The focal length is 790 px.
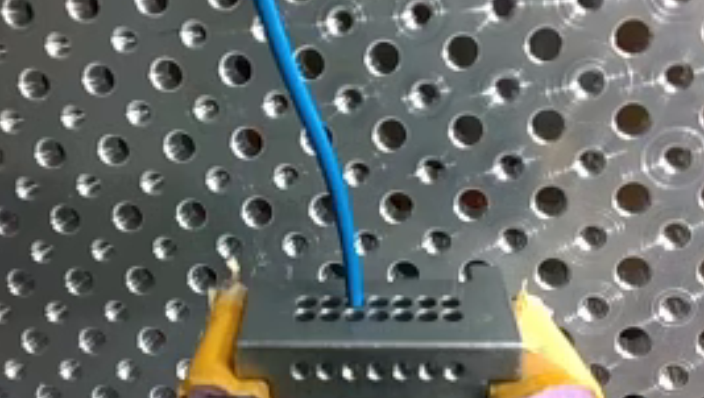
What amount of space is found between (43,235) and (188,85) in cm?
6.9

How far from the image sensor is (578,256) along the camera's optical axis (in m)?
0.207

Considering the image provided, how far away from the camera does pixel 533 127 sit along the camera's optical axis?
7.90 inches

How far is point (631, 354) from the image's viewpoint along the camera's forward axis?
0.700ft

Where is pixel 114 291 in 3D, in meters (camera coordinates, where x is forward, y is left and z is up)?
(0.241, 0.072, -0.028)

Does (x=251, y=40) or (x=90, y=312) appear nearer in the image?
(x=251, y=40)

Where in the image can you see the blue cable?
(299, 77)

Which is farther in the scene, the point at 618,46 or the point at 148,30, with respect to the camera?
the point at 148,30

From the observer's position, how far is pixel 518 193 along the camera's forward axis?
205 mm

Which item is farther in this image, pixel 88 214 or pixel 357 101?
pixel 88 214

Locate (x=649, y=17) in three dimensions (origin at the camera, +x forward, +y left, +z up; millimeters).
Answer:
(186, -70, 43)

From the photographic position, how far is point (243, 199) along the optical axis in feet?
0.730

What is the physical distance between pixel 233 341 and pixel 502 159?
0.360ft

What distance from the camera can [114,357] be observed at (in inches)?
9.78

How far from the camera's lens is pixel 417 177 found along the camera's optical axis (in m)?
0.210

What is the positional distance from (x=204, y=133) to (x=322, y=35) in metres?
0.043

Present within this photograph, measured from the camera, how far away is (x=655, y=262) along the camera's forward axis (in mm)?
203

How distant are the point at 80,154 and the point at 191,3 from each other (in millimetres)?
56

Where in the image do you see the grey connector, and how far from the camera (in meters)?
[378, 330], 0.114 meters
